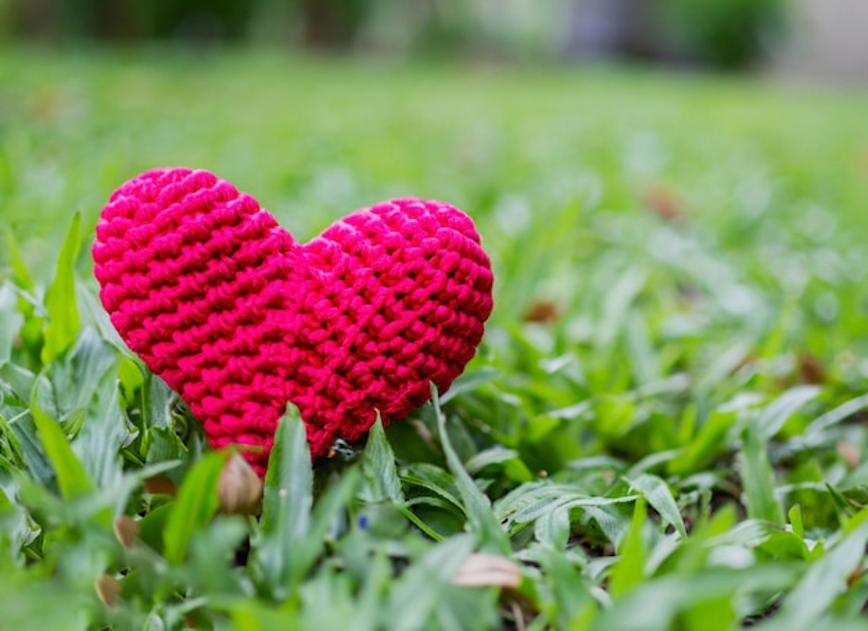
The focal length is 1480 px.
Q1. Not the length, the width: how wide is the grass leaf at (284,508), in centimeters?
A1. Best guess: 0.9 cm.

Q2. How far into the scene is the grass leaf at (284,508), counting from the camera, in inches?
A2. Estimated at 11.4 in.

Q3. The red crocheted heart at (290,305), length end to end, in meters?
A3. Best guess, 0.084 m.

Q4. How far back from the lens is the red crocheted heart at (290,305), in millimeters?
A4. Its depth is about 321 mm.

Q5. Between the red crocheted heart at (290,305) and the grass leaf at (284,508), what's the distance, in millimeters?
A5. Roughly 51 mm.

